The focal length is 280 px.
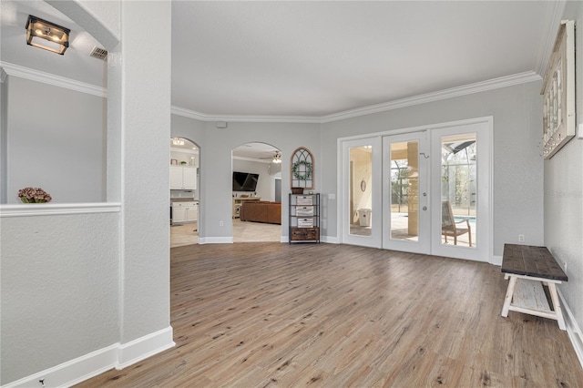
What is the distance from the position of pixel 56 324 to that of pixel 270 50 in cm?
319

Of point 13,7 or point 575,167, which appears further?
point 13,7

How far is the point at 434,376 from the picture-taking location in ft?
5.41

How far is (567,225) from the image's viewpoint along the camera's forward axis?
229cm

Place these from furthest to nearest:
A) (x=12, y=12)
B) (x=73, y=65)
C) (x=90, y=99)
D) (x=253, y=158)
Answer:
(x=253, y=158)
(x=90, y=99)
(x=73, y=65)
(x=12, y=12)

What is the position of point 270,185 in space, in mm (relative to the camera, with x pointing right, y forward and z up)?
(-1093, 14359, 442)

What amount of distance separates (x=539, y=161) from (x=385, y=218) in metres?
2.36

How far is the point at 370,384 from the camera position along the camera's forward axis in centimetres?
158

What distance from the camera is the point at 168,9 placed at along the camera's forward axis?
6.55ft

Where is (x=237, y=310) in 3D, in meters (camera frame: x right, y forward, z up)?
(-0.50, 2.59, -1.07)

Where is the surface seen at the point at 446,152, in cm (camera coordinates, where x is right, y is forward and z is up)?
(257, 466, 69)

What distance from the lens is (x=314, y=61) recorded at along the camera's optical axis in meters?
3.61

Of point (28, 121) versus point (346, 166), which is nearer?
point (28, 121)

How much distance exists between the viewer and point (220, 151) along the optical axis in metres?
6.14

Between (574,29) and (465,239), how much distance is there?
126 inches

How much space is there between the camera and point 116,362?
5.73ft

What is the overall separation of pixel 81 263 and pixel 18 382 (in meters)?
0.61

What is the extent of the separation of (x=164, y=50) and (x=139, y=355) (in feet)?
6.74

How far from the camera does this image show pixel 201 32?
2.96 meters

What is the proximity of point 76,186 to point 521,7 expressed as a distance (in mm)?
5897

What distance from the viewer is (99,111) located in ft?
14.8

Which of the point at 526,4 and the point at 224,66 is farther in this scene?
the point at 224,66

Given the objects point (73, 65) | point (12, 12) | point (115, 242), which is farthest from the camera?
point (73, 65)
